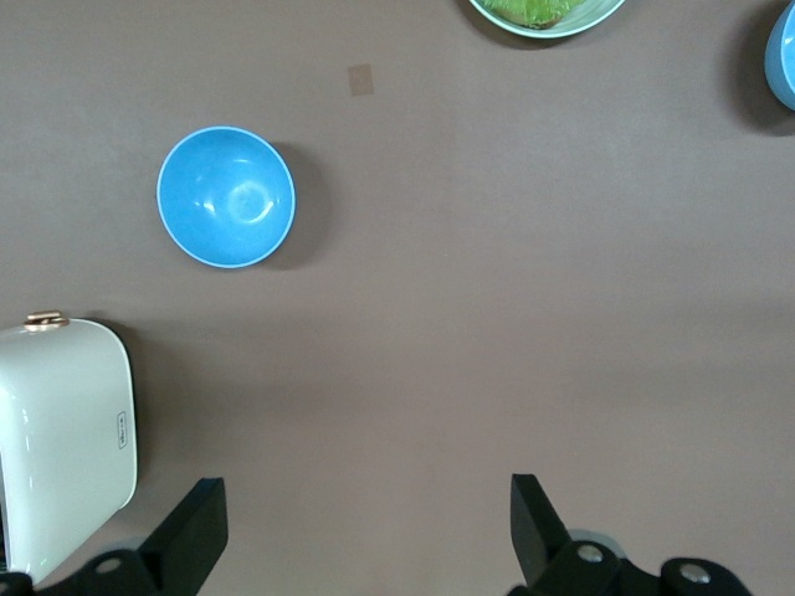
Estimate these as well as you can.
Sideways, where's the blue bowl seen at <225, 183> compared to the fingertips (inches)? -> 6.9 in left
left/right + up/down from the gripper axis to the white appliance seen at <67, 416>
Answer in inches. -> 11.9 in left and 2.7 in down
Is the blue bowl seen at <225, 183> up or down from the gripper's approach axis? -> up
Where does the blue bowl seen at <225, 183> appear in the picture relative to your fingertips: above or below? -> above
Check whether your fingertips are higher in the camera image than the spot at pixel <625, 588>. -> yes
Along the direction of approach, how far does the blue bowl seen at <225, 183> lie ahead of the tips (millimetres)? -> 357 mm
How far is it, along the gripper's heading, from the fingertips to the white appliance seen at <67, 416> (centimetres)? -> 27.8 cm
